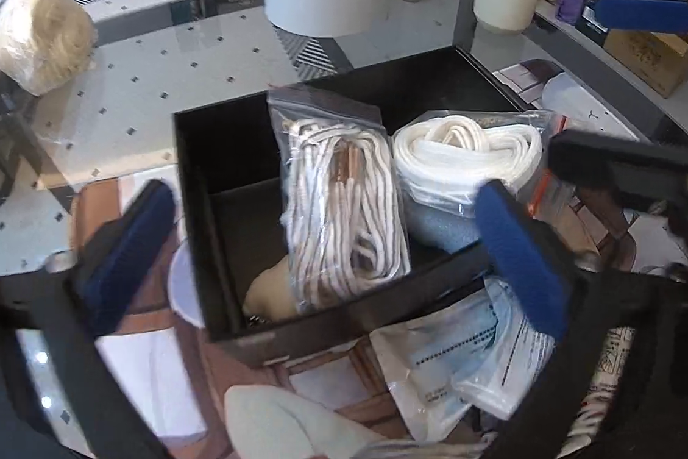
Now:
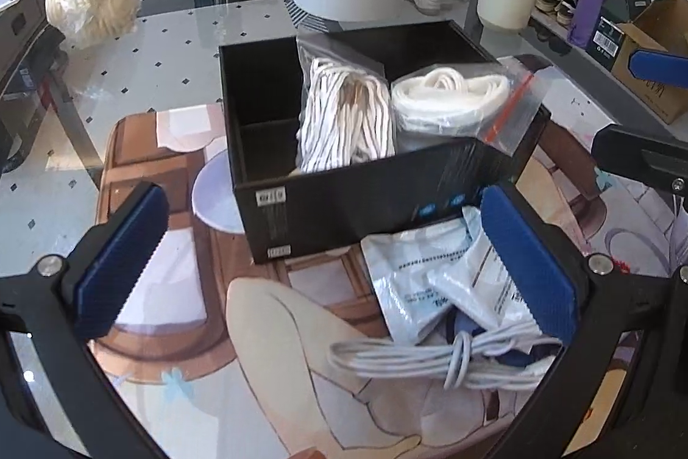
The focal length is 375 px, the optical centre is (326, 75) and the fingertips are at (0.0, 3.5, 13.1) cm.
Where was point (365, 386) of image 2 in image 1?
out of view
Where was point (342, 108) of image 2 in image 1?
[335, 187]
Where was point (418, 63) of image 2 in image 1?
[420, 99]
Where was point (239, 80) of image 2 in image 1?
[205, 143]
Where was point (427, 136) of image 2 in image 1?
[444, 214]
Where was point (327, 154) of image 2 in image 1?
[322, 255]
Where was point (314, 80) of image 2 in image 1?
[296, 153]
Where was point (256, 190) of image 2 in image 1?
[239, 339]
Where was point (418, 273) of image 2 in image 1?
[440, 371]
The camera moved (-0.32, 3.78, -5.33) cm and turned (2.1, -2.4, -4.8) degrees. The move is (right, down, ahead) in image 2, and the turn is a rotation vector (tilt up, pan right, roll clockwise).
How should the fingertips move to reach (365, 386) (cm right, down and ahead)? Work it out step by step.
Match in image 1: out of view, so can't triangulate
Depth ≈ 13.1 cm
Right of the camera ≈ 1.8 cm
Down from the camera ≈ 14.7 cm
Offset = (right, down, depth) − fingertips = (1.8, 14.7, 13.1) − (0.0, 3.5, 13.1) = (1.8, 11.2, 0.0) cm
Between the fingers? no
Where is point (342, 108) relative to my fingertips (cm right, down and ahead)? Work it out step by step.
Match in image 1: (335, 187)
Lens distortion: small
Without the rotation = (335, 187) rotated by (-2.1, 2.4, 4.8) degrees = (341, 203)
Shift in y = 203 − 108 = 95 px
Pixels from centre = 203 − 75 = 128 px
Depth = (focal length × move down − pixels from centre × move ahead) / shift = (375 × 3.78 − 128 × (-5.33)) / 95 = (1417.5 − (-682.24)) / 95 = 2099.74 / 95 = 22.1 cm
Right of the camera = (x − centre x) × depth / focal length = (342 − 326) × 22.1 / 375 = 0.9 cm
Down from the camera = (y − centre y) × depth / focal length = (108 − 75) × 22.1 / 375 = 1.9 cm
Offset = (right, down, depth) − fingertips = (0.9, 1.9, 22.1) − (0.0, 3.5, 13.1) = (0.9, -1.6, 9.0) cm
Between the fingers? no
